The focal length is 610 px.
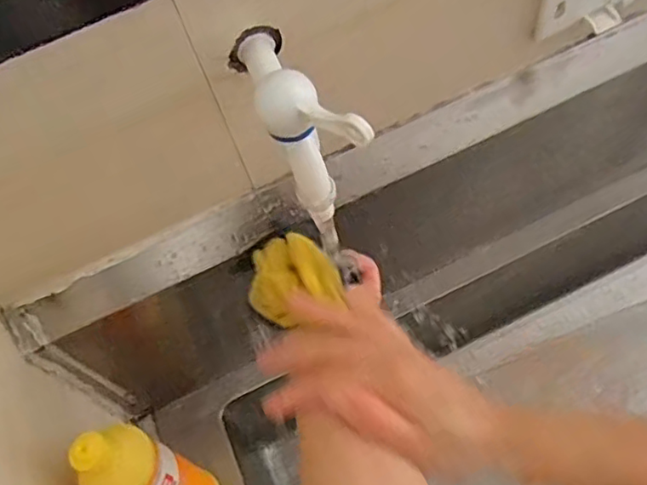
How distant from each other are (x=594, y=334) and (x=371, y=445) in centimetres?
63.0

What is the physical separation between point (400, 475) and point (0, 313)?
1.149ft

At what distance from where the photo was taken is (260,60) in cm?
38.6

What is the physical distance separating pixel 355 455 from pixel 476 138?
1.005 feet

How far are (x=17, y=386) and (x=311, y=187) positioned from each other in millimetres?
299

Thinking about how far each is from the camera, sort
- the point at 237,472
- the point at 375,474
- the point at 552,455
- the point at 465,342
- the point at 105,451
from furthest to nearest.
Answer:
1. the point at 465,342
2. the point at 237,472
3. the point at 105,451
4. the point at 552,455
5. the point at 375,474

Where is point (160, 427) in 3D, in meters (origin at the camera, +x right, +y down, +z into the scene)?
(-0.180, 0.205, 0.672)

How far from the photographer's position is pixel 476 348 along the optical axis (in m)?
0.853

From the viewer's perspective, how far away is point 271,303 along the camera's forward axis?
1.376 feet

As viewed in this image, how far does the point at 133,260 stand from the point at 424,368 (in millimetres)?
267

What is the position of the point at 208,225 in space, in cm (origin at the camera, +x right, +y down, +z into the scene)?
(-9.7, -1.5, 51.3)

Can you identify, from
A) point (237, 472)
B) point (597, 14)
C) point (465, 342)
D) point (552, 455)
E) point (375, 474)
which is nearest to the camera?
point (375, 474)

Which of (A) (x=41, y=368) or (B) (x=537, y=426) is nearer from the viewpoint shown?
(B) (x=537, y=426)

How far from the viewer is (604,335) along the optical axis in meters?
0.856

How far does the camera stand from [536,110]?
523 millimetres

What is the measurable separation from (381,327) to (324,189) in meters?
0.108

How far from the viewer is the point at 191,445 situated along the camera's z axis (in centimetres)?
65.9

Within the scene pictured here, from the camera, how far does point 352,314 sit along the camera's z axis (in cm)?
40.9

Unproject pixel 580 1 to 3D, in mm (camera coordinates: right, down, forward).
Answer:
(203, -191, 481)

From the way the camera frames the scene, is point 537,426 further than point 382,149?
No

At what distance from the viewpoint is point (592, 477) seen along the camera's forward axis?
35.0 centimetres

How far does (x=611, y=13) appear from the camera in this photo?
19.55 inches

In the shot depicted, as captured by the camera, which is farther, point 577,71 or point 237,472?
point 237,472
